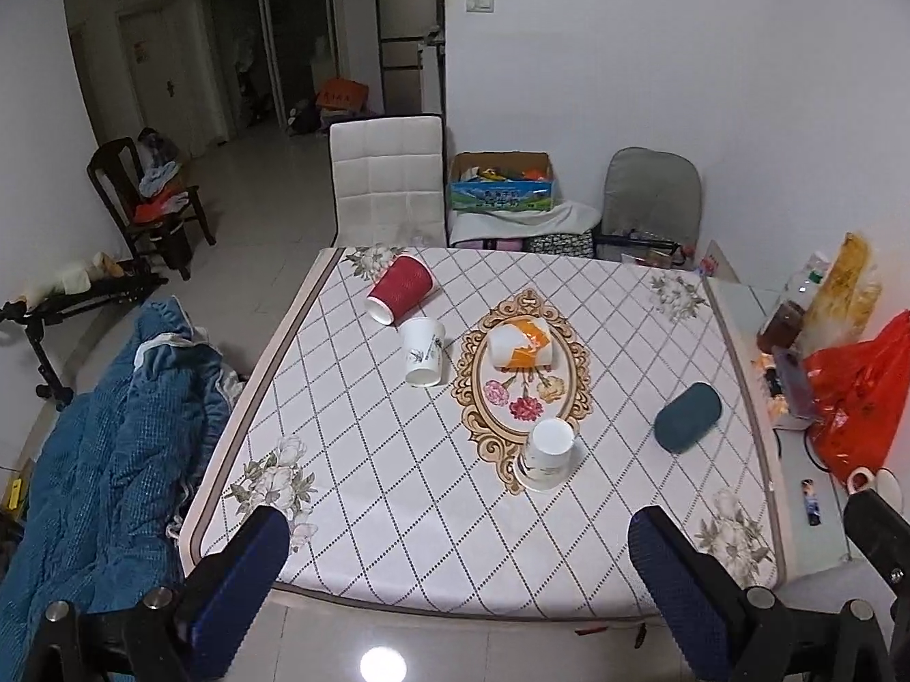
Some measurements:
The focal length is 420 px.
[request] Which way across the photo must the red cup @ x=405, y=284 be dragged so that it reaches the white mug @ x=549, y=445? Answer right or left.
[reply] right
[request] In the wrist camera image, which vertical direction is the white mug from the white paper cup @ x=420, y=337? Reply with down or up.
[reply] down
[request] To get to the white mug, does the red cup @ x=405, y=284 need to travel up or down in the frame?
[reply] down
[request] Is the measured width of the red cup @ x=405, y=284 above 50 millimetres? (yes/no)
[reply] Yes.
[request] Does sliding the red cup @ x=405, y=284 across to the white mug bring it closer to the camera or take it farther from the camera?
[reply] closer
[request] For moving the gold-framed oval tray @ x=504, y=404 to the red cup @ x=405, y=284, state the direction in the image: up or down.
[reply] up
